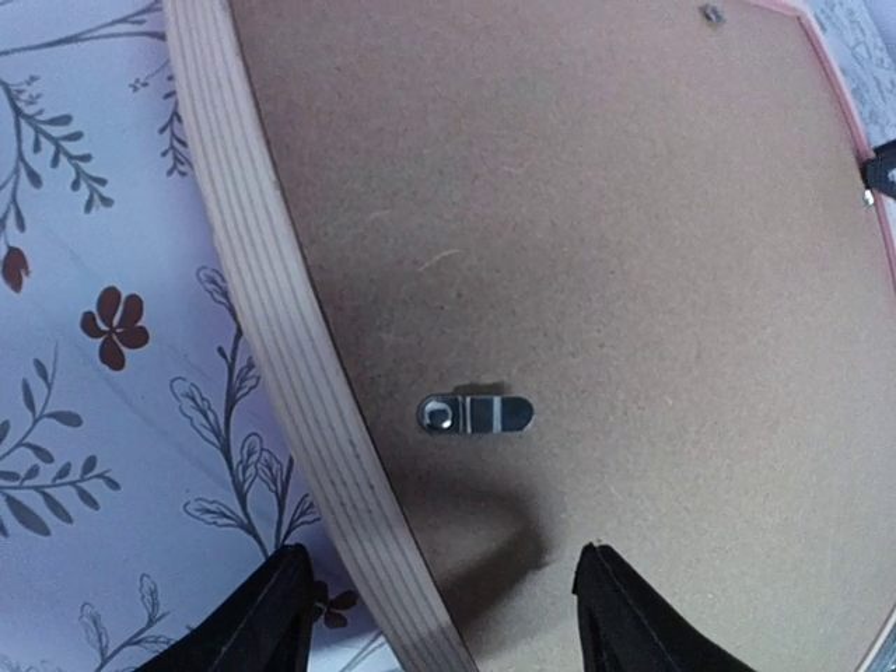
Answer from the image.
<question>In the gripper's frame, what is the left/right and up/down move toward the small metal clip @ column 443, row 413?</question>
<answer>left by 0.1 cm, then up by 2.9 cm</answer>
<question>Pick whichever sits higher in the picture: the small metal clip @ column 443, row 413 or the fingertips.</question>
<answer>the small metal clip @ column 443, row 413</answer>
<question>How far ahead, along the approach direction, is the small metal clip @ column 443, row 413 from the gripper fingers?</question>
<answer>1.9 cm</answer>
